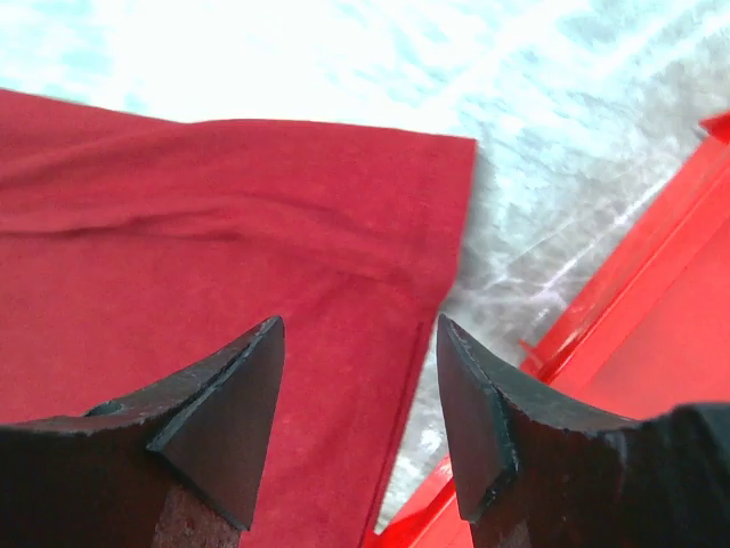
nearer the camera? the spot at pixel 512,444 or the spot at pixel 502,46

the spot at pixel 512,444

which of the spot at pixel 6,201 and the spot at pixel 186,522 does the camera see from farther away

the spot at pixel 6,201

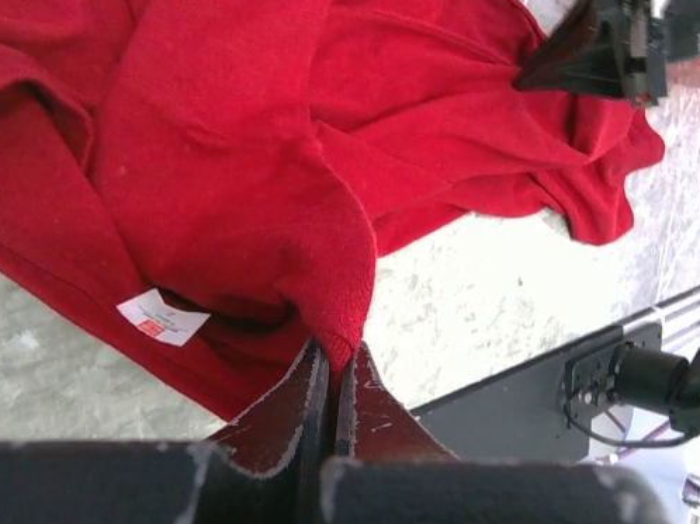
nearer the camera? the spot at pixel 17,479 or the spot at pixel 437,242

the spot at pixel 17,479

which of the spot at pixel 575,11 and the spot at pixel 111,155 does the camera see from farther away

the spot at pixel 575,11

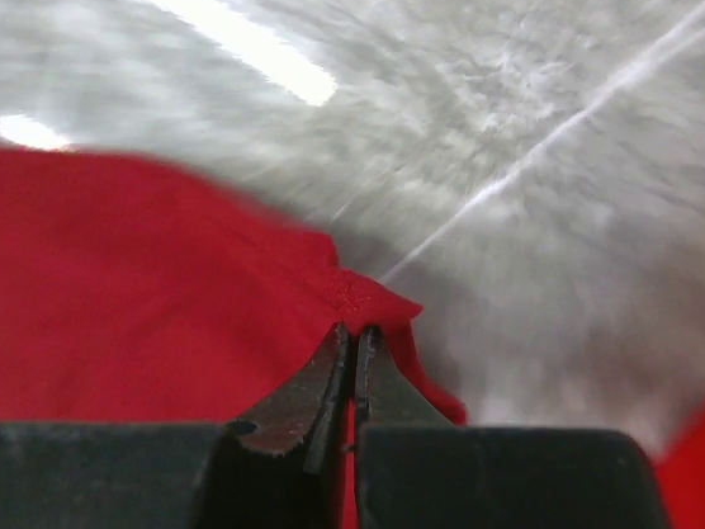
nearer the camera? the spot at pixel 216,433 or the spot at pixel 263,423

the spot at pixel 216,433

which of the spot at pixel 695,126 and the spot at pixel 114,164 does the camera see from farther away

the spot at pixel 114,164

